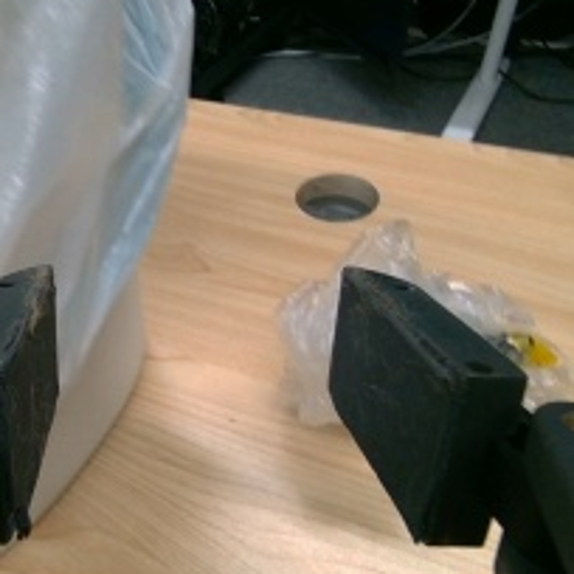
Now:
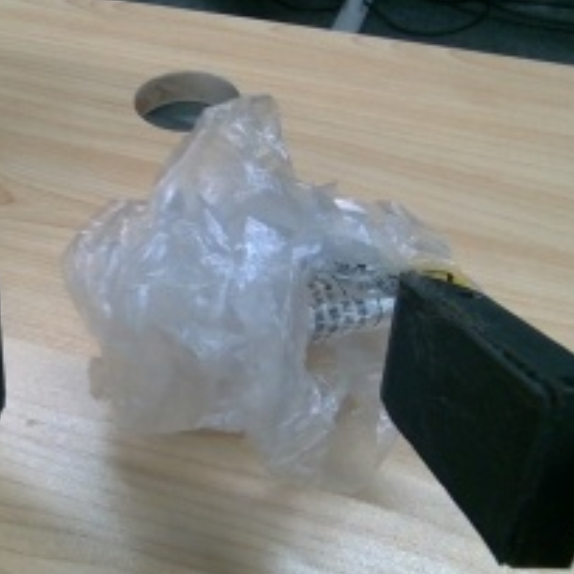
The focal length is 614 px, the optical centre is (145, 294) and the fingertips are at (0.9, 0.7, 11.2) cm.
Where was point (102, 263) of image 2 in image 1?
[303, 320]
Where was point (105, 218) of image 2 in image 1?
[300, 291]
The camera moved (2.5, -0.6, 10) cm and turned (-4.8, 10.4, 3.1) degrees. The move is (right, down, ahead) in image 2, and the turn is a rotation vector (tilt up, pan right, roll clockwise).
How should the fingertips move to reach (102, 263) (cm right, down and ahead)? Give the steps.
Match in image 1: (303, 320)
Lens distortion: small
Without the rotation = (303, 320) rotated by (4.8, -10.4, -3.1) degrees = (188, 263)
Disparity in x = 188 - 102 = 86 px
Pixels from centre = 188 - 145 = 43 px
Depth = (focal length × move right - pixels from centre × move ahead) / disparity = (614 × 2.5 - 43 × 10) / 86 = (1535 - 430) / 86 = 1105 / 86 = 12.8 cm
Right of the camera = (x - centre x) × depth / focal length = (102 - 145) × 12.8 / 614 = -0.9 cm
Down from the camera = (y - centre y) × depth / focal length = (263 - 294) × 12.8 / 614 = -0.6 cm
Offset = (right, down, depth) - fingertips = (-0.9, -0.6, 12.8) - (0.9, 0.7, 11.2) = (-1.8, -1.3, 1.6) cm
Between the fingers? no
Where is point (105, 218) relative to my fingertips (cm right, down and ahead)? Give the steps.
Match in image 1: (300, 291)
Lens distortion: small
Without the rotation = (300, 291) rotated by (4.8, -10.4, -3.1) degrees = (184, 235)
Disparity in x = 184 - 105 = 79 px
Pixels from centre = 184 - 145 = 39 px
Depth = (focal length × move right - pixels from centre × move ahead) / disparity = (614 × 2.5 - 39 × 10) / 79 = (1535 - 390) / 79 = 1145 / 79 = 14.5 cm
Right of the camera = (x - centre x) × depth / focal length = (105 - 145) × 14.5 / 614 = -0.9 cm
Down from the camera = (y - centre y) × depth / focal length = (218 - 294) × 14.5 / 614 = -1.8 cm
Offset = (right, down, depth) - fingertips = (-0.9, -1.8, 14.5) - (0.9, 0.7, 11.2) = (-1.8, -2.5, 3.3) cm
Between the fingers? no
